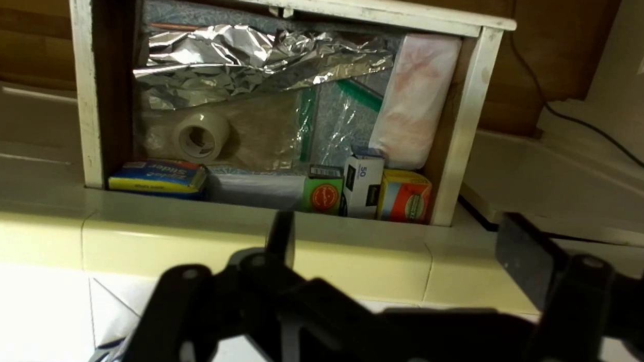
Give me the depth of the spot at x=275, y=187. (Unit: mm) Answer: 528 millimeters
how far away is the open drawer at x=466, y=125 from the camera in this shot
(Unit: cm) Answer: 43.6 centimeters
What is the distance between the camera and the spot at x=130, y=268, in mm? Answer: 332 millimeters
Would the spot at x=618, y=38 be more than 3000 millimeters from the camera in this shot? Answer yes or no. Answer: No
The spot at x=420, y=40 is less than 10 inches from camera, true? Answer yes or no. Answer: No
